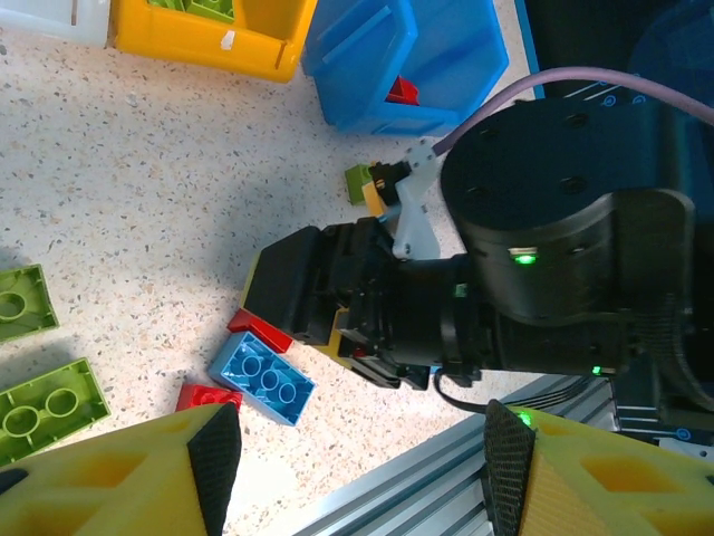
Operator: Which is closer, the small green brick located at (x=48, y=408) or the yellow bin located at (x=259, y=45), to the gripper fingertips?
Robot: small green brick
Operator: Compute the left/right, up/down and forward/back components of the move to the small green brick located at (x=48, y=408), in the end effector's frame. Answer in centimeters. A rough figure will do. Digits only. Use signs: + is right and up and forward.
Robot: [-15, -8, 8]
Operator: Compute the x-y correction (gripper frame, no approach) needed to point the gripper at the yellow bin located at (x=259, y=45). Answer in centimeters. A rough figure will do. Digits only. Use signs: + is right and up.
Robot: [-7, 7]
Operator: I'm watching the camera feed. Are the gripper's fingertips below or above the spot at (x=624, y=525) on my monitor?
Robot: above
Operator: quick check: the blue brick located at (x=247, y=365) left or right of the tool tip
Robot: left
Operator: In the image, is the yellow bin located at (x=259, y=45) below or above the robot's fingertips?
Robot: above
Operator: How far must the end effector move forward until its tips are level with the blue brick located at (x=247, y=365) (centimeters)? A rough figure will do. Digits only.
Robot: 15
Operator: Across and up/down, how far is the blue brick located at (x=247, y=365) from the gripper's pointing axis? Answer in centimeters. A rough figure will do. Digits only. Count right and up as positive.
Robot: [-7, -11]
